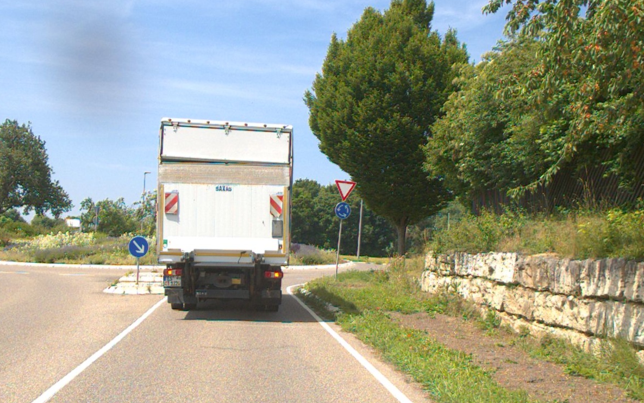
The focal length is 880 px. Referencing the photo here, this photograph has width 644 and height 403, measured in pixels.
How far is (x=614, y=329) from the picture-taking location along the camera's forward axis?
11547mm

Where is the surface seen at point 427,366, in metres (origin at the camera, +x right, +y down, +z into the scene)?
(1.29, 1.91, 10.72)

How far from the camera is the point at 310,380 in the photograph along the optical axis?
31.5 feet

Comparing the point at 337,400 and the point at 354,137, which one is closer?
the point at 337,400

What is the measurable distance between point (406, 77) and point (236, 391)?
2456cm

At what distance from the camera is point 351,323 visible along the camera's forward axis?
53.3 ft

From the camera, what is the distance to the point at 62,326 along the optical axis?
1451 centimetres

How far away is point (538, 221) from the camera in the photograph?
18632 mm

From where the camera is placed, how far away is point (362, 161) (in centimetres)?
3329

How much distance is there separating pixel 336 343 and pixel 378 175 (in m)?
20.5

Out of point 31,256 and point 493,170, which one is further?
point 31,256

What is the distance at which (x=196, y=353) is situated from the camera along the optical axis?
11.6 metres

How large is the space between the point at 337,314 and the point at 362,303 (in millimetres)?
1507

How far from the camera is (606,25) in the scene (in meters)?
8.07

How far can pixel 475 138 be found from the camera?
20.8 m

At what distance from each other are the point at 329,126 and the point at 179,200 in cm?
1816

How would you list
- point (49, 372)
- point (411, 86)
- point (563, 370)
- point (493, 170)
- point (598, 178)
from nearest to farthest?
point (49, 372) < point (563, 370) < point (598, 178) < point (493, 170) < point (411, 86)

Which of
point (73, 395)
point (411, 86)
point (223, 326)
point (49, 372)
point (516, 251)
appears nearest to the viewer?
point (73, 395)

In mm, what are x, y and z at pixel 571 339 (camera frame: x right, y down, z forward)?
(3657, 1929, 13125)

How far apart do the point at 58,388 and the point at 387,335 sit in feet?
20.5

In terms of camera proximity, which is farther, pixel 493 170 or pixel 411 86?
pixel 411 86

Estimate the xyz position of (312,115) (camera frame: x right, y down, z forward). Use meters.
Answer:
(-0.40, -3.28, 35.29)

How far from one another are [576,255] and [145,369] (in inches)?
276
